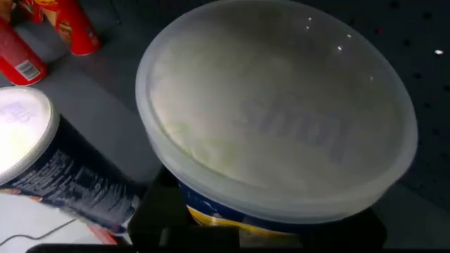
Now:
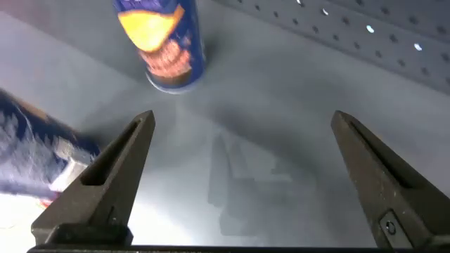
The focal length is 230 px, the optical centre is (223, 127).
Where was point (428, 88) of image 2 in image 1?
[409, 190]
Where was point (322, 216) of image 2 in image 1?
out of view
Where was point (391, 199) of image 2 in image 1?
on the gripper
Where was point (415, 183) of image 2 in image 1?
on the gripper
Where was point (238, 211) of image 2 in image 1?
out of view
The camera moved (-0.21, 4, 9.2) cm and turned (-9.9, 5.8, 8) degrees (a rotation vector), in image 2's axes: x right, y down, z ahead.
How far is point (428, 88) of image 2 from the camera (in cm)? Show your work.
Same point in image 1: (409, 190)
Lens distortion: small
With the camera's turn undone = (409, 190) rotated by (9.9, -5.8, -8) degrees = (374, 124)
Parallax in x = 374 - 428 = -54 px
Pixels from centre = 374 - 223 = 151 px
Depth = (focal length · move right - pixels from centre · move ahead) / parallax = (230 · (-0.21) - 151 · 9.2) / (-54) = (-48.3 - 1389.2) / (-54) = -1437.5 / (-54) = 26.6 cm
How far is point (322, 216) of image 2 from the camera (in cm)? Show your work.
Same point in image 1: out of view, so can't triangulate
Depth ≈ 20.1 cm
